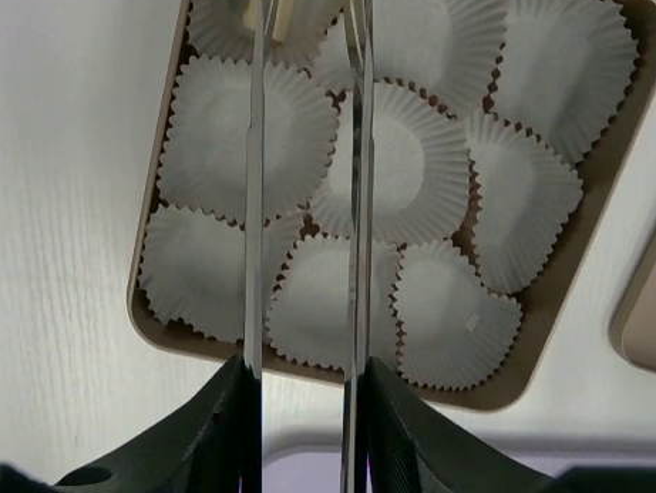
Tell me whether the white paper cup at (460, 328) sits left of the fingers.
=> No.
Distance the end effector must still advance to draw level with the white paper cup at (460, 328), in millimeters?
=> 100
